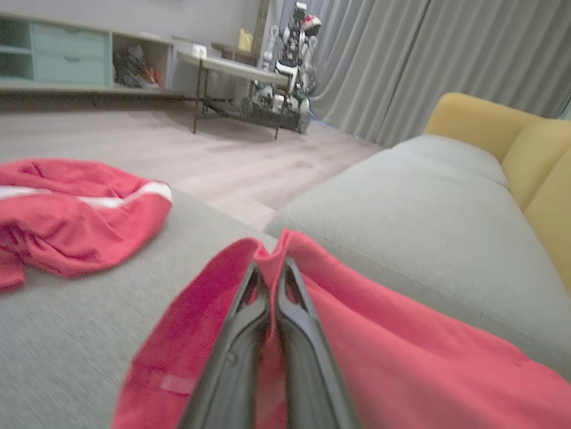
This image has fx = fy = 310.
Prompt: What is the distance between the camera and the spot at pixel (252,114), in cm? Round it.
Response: Maybe 287 centimeters.

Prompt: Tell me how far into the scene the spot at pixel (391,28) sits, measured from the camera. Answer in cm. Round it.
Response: 327 centimeters from the camera.

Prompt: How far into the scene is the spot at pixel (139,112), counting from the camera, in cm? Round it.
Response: It's roughly 227 centimeters from the lens.

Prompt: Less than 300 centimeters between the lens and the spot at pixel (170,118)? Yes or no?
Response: Yes.

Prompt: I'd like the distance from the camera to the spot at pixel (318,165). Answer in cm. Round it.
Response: Roughly 218 centimeters from the viewpoint.

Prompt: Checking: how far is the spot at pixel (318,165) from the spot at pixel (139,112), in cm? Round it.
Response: Around 136 centimeters, point to point.

